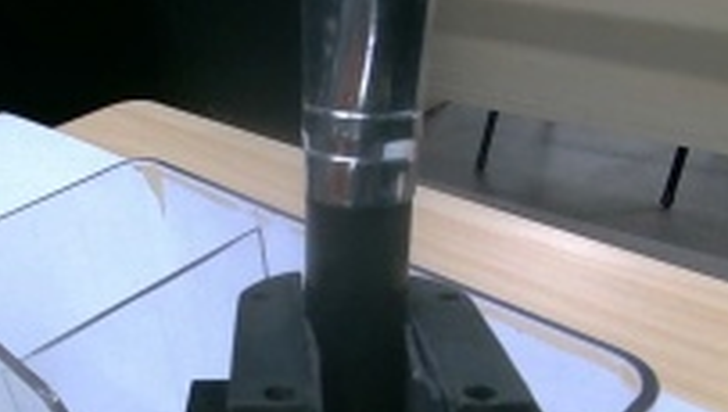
Q: Has the surface at [711, 98] got more than 65 cm of space between it and the camera?
[1] No
[2] Yes
A: 2
Q: What is the Euclidean distance between the surface at [722, 123] and the black-handled makeup brush at pixel [356, 223]?
[1] 134.0 cm
[2] 214.6 cm
A: 1
Q: how far away is the surface at [679, 288] from the surface at [532, 145]
[1] 87.0 cm
[2] 166.6 cm
A: 2
Q: Judging by depth only, is the surface at [679, 288] nearer to the viewer than the black-handled makeup brush at pixel [356, 223]?
[1] Yes
[2] No
A: 2
Q: Taking the surface at [44, 403] as the closer one, how much farther is the surface at [722, 123]?
[1] 58.1 cm
[2] 119.1 cm
A: 2
Q: For the log: distance between the surface at [371, 69] and the surface at [44, 403]?
[1] 7.1 cm
[2] 3.7 cm
A: 1
Q: Guess how far the surface at [503, 98] is from the lens.
[1] 151.7 cm
[2] 88.7 cm
[3] 51.9 cm
A: 1
Q: Is the gap between the camera and the surface at [532, 145] smaller than 300 cm?
[1] Yes
[2] No
A: 1
